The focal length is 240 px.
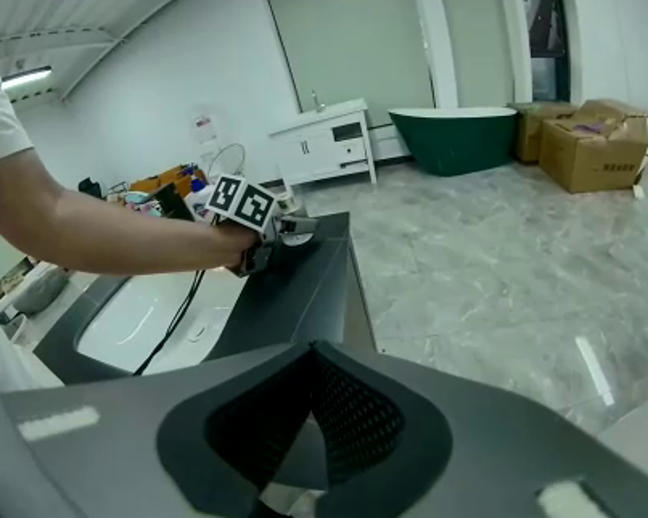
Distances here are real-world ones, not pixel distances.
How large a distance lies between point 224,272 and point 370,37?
2819 mm

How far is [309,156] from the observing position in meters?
2.26

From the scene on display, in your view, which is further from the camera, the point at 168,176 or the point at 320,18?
the point at 168,176

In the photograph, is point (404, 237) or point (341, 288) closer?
point (341, 288)

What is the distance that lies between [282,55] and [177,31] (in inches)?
56.33

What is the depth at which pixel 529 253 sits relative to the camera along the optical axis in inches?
45.81

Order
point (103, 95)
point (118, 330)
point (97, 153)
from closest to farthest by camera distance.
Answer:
point (118, 330)
point (103, 95)
point (97, 153)

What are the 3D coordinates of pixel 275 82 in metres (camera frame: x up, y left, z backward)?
(1.981, 0.543, -2.289)

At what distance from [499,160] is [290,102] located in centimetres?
230.8

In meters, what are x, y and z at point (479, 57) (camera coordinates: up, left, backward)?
(2.085, -1.704, -1.807)

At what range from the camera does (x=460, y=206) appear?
168.9 cm

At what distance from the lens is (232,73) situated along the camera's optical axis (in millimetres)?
2235

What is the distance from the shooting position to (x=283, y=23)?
188.4 cm

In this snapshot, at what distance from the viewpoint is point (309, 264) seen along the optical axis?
1.387 ft

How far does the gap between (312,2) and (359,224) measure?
242.0 cm

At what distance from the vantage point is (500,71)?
184.5 centimetres

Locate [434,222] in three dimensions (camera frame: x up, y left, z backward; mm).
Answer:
(243, -787, -1625)

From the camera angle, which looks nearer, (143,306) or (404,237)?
(143,306)

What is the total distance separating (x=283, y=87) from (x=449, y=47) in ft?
6.06

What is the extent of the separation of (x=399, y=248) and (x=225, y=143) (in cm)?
259.0

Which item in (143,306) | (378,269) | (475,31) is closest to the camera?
(143,306)

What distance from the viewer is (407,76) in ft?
6.97

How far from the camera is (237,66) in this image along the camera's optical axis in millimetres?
2187
